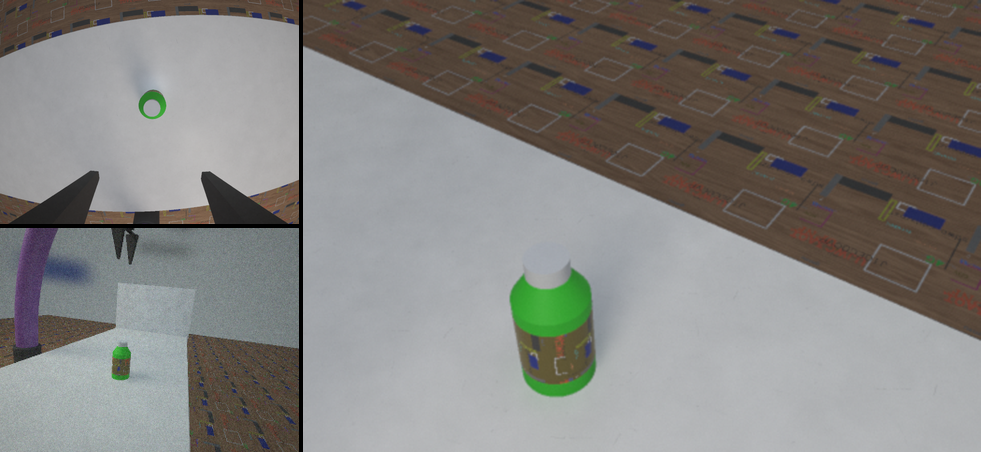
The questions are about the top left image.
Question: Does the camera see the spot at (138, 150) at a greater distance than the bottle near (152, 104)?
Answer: yes

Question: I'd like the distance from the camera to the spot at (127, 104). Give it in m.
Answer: ~0.416m

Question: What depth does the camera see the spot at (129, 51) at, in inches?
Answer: ~15.4in

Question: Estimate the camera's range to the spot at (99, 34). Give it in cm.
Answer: ~38.6cm

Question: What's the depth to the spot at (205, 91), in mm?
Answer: ~402mm

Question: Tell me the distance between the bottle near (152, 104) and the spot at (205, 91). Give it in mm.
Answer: ~169mm

